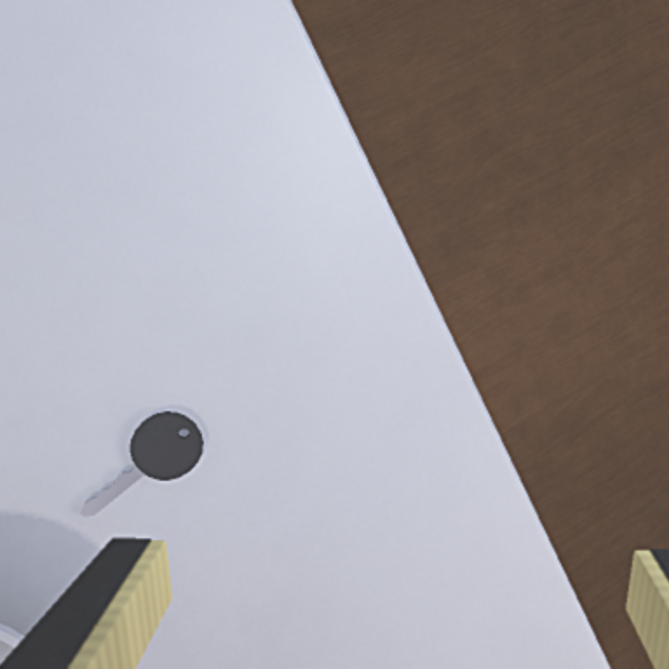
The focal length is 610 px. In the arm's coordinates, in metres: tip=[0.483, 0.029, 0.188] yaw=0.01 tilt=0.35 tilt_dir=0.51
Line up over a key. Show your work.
Key: at (154, 455)
Where the gripper would land: (274, 372)
Offset right in the picture ≈ -0.048 m
Offset up in the picture ≈ -0.032 m
Picture right, in the arm's axes = (cos(yaw), sin(yaw)) = (cos(0.01), sin(0.01)) = (1.000, 0.010)
Picture up, in the arm's axes = (-sin(yaw), cos(yaw)) = (-0.010, 1.000)
Move = offset right × picture right + offset up × picture up = -0.048 × (1.000, 0.010) + (-0.032) × (-0.010, 1.000) = (-0.048, -0.032) m
New position = tip + move = (0.483, 0.029) + (-0.048, -0.032) = (0.435, -0.003) m
Length of the move = √((-0.048)² + (-0.032)²) = 0.058 m
Lined up before the move (within 0.02 m)? 0.058 ≥ 0.02, so no
